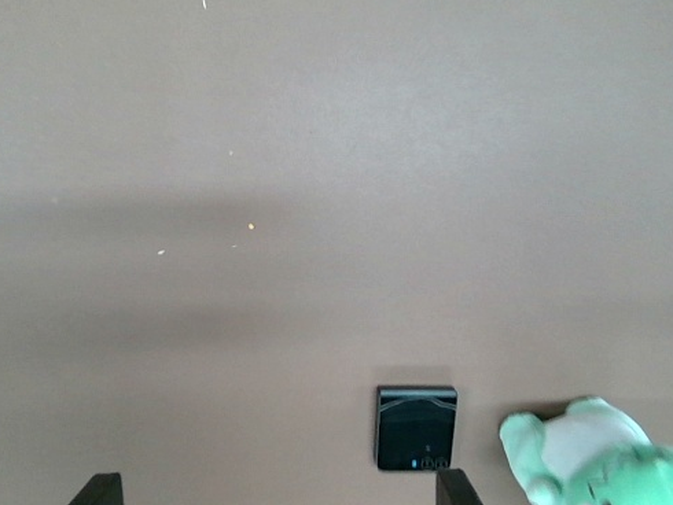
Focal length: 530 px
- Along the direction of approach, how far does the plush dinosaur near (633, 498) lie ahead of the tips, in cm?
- 15.8 cm
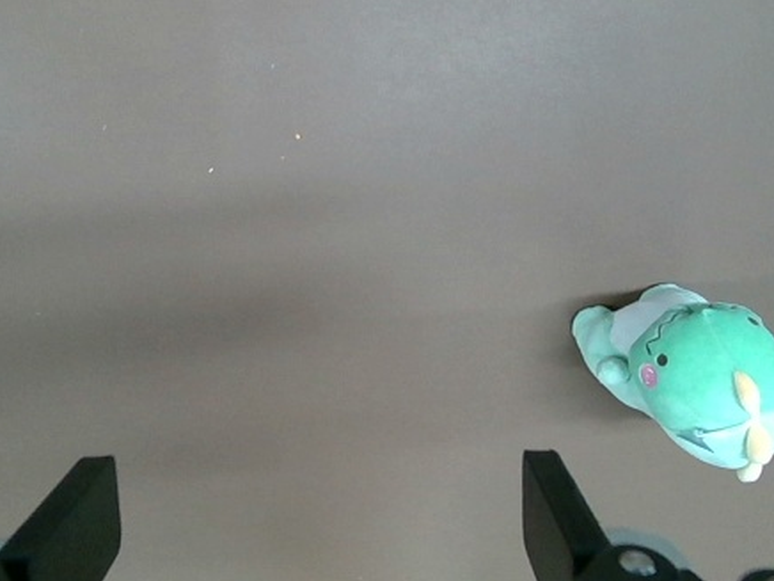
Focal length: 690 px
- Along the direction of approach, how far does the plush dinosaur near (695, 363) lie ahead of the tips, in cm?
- 27.3 cm
